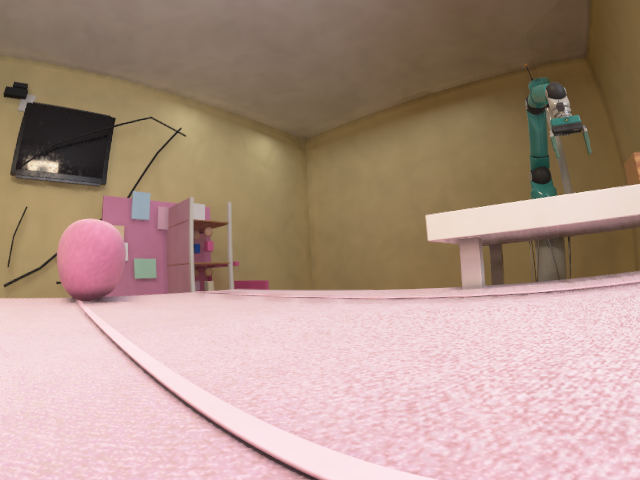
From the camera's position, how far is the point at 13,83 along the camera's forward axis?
146.7 centimetres

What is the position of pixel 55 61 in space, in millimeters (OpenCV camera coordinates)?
(-2579, -1741, 1791)

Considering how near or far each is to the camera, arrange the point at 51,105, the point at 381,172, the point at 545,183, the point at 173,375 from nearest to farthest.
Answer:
the point at 173,375, the point at 545,183, the point at 51,105, the point at 381,172

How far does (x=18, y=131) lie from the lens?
1.621 meters

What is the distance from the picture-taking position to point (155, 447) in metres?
0.092

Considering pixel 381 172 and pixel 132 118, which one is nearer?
pixel 132 118

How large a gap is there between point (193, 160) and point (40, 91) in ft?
6.254

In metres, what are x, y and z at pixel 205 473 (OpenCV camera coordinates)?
(-0.041, 0.083, 0.080)

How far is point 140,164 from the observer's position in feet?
8.640

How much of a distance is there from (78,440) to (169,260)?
2867mm

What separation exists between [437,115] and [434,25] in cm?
129.4

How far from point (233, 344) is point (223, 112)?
12.465 ft

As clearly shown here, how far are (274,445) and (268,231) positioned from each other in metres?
3.862

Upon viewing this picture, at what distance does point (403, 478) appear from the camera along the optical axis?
71 mm

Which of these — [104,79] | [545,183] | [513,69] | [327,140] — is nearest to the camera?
[545,183]

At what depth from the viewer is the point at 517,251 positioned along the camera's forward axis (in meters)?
2.678

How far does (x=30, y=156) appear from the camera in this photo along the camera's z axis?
1.664 meters

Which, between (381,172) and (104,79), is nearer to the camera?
(104,79)

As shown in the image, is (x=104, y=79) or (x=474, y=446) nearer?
(x=474, y=446)

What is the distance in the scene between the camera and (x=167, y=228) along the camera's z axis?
2670 millimetres

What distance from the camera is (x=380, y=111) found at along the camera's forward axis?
3.789m

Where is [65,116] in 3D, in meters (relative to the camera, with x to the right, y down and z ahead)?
(-2.294, -1.113, 1.904)

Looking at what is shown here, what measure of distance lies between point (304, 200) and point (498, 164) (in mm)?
2741
